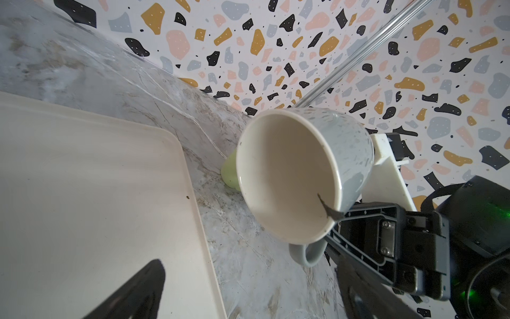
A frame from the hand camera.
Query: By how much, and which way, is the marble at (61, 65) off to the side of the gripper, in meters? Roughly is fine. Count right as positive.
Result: -0.28
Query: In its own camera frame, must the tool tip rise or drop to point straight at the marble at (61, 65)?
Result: up
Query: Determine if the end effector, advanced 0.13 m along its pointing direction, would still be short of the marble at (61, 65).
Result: yes
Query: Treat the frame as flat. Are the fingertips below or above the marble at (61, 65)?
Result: below
